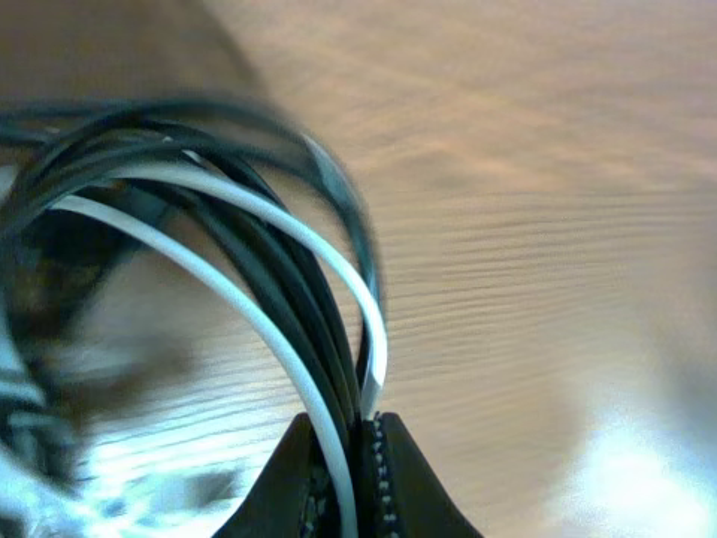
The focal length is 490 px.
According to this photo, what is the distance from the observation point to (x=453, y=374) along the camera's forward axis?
0.678ft

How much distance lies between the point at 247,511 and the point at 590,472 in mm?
263

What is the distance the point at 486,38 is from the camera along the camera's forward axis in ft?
0.662

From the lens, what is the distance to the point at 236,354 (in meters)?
0.156

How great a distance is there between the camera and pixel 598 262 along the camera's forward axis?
25.4 centimetres

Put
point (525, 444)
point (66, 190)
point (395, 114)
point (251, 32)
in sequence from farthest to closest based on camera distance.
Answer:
point (525, 444) > point (395, 114) > point (251, 32) > point (66, 190)

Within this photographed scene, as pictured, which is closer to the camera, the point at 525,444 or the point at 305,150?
the point at 305,150

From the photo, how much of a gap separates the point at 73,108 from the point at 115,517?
0.384ft

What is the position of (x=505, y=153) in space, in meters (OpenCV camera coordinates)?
(0.064, -0.051, 0.213)

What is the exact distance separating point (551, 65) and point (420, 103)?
0.266 ft

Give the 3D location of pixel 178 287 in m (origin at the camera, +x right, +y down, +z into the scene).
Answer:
(-0.055, 0.006, 0.146)

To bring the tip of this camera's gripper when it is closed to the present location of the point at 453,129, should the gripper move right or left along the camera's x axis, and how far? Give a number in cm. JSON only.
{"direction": "right", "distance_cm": 4.1}

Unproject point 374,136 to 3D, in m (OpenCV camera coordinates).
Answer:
(0.006, -0.048, 0.177)

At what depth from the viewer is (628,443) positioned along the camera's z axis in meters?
0.283

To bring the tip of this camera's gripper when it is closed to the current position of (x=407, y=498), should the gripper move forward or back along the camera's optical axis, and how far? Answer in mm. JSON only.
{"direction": "back", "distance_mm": 33}

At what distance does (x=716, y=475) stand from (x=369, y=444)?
0.385m

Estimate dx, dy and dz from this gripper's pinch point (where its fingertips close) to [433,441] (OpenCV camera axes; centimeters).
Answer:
(3.4, 3.9, 10.9)

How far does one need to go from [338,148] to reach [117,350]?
9.6 centimetres

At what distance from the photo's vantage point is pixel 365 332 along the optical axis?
0.182m

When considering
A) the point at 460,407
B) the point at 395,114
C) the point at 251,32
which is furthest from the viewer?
the point at 460,407

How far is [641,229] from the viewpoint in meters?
0.274

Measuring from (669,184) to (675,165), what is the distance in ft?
0.043

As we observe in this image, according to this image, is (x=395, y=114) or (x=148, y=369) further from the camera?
(x=395, y=114)

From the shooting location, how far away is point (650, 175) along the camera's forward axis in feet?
0.901

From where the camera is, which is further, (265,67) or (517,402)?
(517,402)

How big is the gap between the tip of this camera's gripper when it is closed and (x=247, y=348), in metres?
0.072

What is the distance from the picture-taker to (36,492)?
0.130 meters
